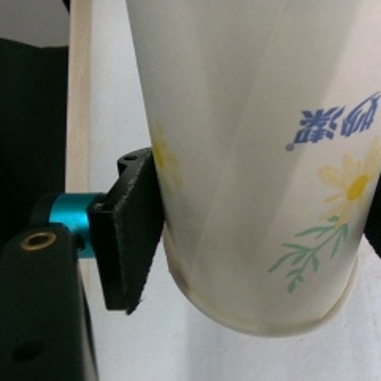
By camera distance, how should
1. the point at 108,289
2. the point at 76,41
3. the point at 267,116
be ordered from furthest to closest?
1. the point at 76,41
2. the point at 108,289
3. the point at 267,116

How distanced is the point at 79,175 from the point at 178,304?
85 millimetres

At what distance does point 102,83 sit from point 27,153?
5.89 inches

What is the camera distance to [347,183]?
71 mm

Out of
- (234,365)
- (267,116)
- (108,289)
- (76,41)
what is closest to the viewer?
(267,116)

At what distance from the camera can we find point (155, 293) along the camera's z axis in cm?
17.5

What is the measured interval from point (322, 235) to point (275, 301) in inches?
0.90

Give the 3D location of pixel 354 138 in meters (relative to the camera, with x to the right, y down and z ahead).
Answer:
(0.032, -0.010, 0.065)

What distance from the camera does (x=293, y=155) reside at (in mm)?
65

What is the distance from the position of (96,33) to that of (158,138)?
165mm

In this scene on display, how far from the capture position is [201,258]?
3.53 inches

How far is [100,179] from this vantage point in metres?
0.191

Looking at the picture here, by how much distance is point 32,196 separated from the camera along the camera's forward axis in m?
0.319

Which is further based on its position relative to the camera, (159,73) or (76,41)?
(76,41)

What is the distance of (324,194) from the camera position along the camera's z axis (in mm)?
71

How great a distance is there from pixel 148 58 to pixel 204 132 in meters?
0.018

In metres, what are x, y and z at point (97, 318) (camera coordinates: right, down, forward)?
(-0.044, 0.062, 0.173)

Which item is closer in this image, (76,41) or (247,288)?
(247,288)

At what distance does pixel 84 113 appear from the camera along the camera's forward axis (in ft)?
0.662

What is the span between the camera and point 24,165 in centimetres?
32.0

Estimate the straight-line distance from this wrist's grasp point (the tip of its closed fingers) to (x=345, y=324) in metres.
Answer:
0.100

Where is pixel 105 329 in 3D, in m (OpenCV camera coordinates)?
(-0.040, 0.067, 0.172)

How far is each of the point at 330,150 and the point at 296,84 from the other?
0.016 m

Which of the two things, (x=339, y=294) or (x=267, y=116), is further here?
(x=339, y=294)

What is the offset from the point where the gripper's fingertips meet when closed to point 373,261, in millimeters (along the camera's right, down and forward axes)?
(74, 31, 62)

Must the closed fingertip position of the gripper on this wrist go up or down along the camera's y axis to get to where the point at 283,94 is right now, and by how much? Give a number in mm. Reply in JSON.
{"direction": "up", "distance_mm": 23}

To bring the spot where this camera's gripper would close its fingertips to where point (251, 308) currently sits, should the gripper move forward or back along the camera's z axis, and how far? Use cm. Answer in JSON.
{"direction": "back", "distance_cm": 1.9}
